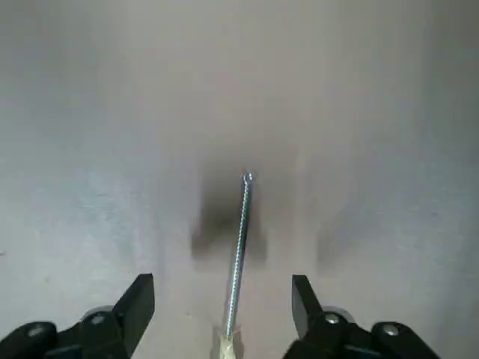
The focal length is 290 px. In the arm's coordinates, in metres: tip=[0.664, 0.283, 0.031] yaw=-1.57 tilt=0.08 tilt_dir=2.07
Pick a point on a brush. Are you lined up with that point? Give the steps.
Brush: pixel (239, 255)
Where the gripper would land: (229, 263)
Gap right in the picture ≈ 0.007 m
Gap up in the picture ≈ 0.006 m
Picture right, in the arm's axes = (cos(yaw), sin(yaw)) = (cos(-1.57), sin(-1.57)) = (0.001, -1.000)
Picture up, in the arm's axes = (-sin(yaw), cos(yaw)) = (1.000, 0.001)
Move = gap right * picture right + gap up * picture up = 0.007 * (0.001, -1.000) + 0.006 * (1.000, 0.001) = (0.006, -0.007) m
Target = tip + move = (0.664, 0.283) + (0.006, -0.007) = (0.670, 0.276) m
Distance to move = sqrt(0.006^2 + (-0.007)^2) = 0.009 m
Lined up (within 0.02 m)? 0.009 < 0.02, so yes
